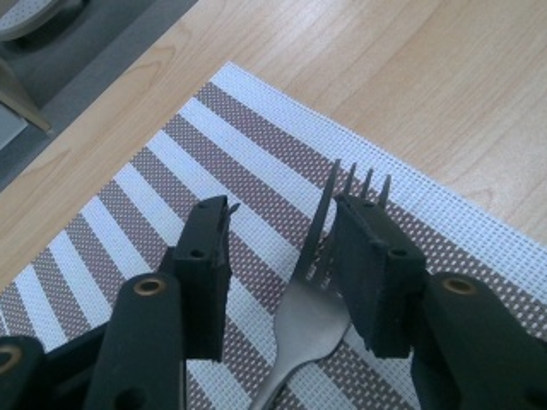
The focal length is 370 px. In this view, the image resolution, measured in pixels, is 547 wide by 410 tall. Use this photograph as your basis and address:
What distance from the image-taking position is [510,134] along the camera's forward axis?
12.9 centimetres

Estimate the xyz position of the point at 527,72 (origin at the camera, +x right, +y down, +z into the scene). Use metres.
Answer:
(0.089, -0.047, 0.136)

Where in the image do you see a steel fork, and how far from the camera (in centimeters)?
[306,299], 12.4 centimeters

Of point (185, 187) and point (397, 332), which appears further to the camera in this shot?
point (185, 187)

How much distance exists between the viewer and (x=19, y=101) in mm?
1143

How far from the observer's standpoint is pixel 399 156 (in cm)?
13.7

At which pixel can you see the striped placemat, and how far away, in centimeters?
[139,212], 16.2 centimeters

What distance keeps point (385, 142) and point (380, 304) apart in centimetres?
8.0

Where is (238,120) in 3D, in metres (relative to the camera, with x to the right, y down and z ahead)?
(-0.016, -0.038, 0.167)

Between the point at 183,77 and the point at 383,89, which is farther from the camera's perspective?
the point at 183,77

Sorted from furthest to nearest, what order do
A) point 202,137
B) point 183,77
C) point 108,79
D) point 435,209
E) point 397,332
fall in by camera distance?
1. point 108,79
2. point 183,77
3. point 202,137
4. point 435,209
5. point 397,332

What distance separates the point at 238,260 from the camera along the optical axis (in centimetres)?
13.8

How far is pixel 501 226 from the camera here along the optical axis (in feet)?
0.386

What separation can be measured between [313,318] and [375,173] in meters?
0.056

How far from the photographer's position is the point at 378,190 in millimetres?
134

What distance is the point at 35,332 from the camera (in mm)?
152

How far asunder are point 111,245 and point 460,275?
0.449 ft

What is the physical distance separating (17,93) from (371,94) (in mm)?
1457

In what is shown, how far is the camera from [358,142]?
0.144m
